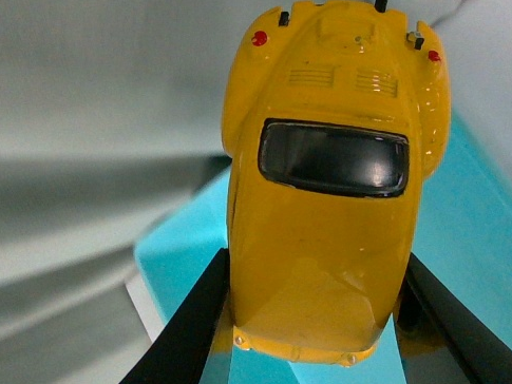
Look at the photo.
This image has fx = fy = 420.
How much length does the toy have? Use cm.
Answer:
7.4 centimetres.
the toy, width
Use cm.
Answer:
3.5 centimetres.
please estimate depth for the toy
Use cm.
Answer:
7.4 centimetres.
